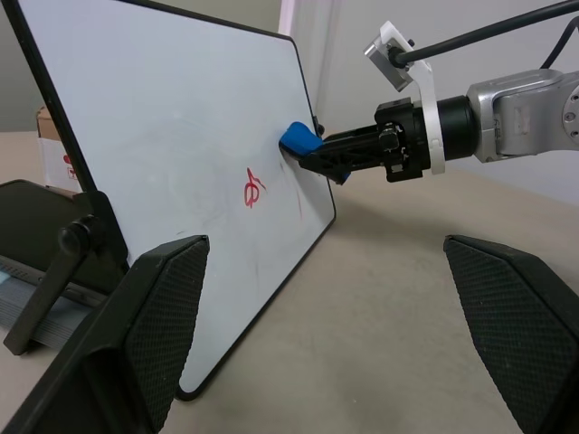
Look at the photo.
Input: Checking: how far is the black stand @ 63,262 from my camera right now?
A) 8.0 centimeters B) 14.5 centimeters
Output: B) 14.5 centimeters
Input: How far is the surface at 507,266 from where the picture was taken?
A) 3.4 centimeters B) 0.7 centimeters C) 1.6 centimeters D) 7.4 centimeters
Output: D) 7.4 centimeters
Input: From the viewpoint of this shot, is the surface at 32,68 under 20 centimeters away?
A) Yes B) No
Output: A) Yes
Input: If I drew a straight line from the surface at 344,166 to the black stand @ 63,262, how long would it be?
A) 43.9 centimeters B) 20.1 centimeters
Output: B) 20.1 centimeters
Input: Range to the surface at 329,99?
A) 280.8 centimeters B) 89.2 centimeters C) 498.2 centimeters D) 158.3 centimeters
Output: B) 89.2 centimeters
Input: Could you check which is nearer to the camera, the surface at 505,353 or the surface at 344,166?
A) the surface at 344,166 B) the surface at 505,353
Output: B) the surface at 505,353
